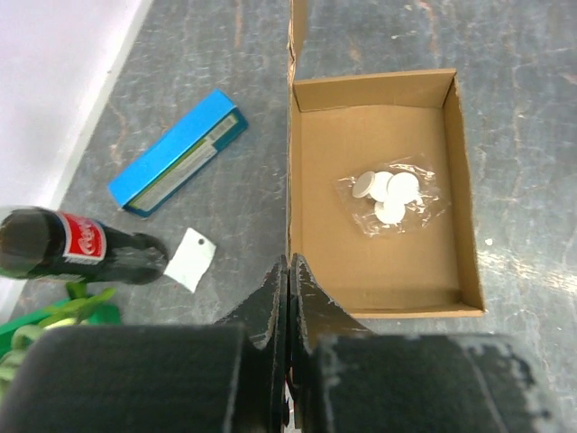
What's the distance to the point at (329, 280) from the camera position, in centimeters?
40.7 centimeters
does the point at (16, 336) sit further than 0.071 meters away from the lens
No
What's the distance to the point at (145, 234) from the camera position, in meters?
0.439 meters
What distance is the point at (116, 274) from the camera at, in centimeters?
36.8 centimeters
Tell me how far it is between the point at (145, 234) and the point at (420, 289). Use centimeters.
33.3 centimeters
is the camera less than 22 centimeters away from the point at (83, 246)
No
